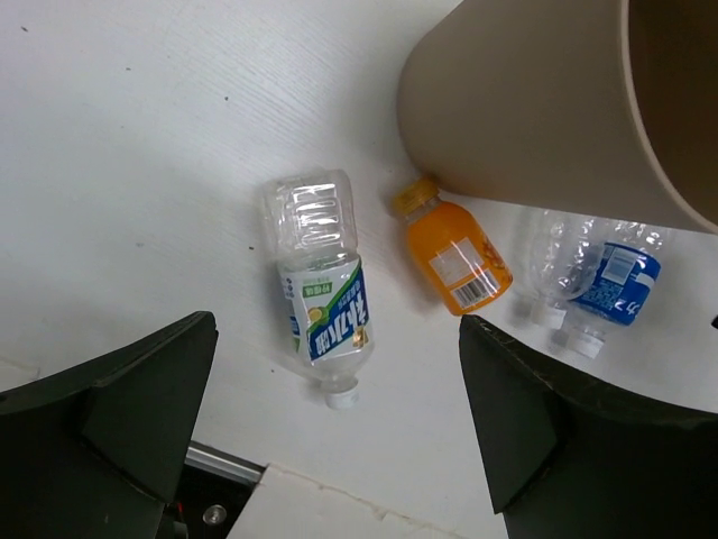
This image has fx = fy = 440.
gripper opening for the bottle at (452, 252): 5.9 centimeters.
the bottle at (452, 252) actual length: 11.4 centimeters.
